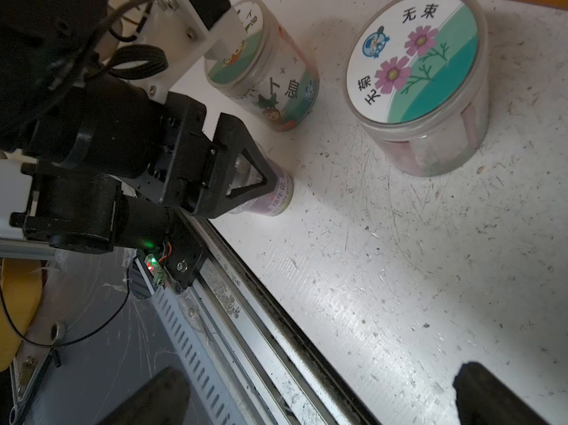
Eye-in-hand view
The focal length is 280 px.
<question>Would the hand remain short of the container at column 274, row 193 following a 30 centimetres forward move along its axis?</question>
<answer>No.</answer>
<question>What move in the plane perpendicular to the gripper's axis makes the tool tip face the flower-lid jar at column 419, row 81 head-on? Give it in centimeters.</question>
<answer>Right: 5.6 centimetres, up: 8.5 centimetres.</answer>
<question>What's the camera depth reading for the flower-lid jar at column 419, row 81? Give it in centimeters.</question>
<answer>15.5 centimetres.</answer>
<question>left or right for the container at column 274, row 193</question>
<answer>Left.</answer>
